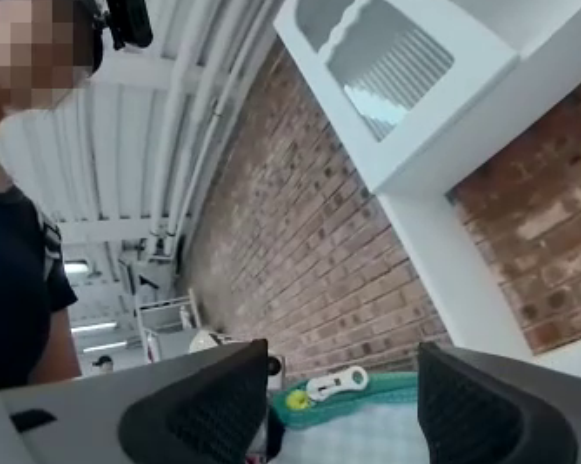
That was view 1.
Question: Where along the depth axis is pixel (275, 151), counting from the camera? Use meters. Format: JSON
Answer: {"estimate_m": 1.32}

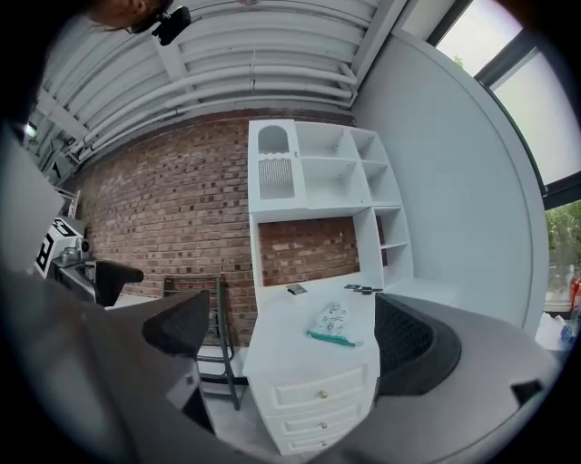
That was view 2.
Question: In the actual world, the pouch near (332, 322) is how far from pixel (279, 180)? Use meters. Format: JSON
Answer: {"estimate_m": 0.70}

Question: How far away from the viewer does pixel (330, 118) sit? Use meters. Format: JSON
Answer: {"estimate_m": 1.31}

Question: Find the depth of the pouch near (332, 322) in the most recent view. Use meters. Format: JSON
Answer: {"estimate_m": 0.41}

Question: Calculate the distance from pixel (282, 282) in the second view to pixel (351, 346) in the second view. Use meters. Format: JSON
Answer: {"estimate_m": 0.68}

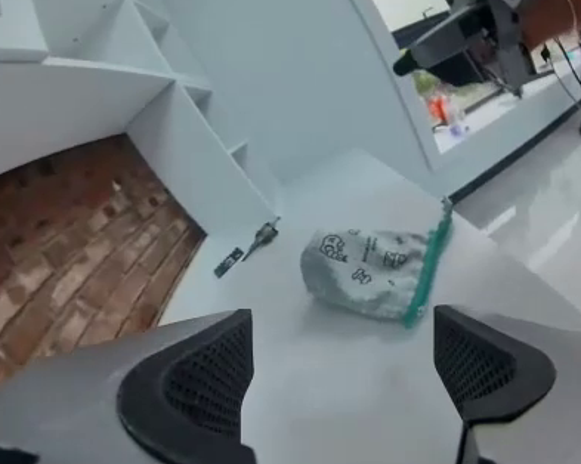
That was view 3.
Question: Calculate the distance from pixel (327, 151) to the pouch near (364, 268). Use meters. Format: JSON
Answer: {"estimate_m": 0.87}

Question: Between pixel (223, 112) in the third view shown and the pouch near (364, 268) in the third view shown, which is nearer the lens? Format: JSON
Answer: {"estimate": "pouch near (364, 268) in the third view shown"}

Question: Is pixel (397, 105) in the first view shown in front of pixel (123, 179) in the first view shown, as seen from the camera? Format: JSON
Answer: {"estimate": true}

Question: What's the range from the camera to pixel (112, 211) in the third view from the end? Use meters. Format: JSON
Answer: {"estimate_m": 2.61}

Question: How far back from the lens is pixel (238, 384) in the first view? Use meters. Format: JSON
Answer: {"estimate_m": 0.08}

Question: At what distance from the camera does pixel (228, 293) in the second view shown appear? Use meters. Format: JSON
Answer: {"estimate_m": 0.88}

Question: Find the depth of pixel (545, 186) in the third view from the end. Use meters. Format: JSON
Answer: {"estimate_m": 0.40}

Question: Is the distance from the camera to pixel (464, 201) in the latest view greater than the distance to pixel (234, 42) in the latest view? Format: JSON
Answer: {"estimate": true}

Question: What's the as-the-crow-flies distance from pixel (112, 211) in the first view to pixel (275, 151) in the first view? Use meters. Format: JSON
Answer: {"estimate_m": 2.23}

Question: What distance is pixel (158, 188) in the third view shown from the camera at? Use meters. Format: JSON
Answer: {"estimate_m": 0.78}

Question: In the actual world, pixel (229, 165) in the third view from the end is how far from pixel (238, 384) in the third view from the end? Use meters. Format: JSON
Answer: {"estimate_m": 1.93}

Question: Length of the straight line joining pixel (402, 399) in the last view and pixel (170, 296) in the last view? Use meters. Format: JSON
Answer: {"estimate_m": 0.62}

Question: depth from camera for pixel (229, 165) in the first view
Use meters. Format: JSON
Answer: {"estimate_m": 1.89}

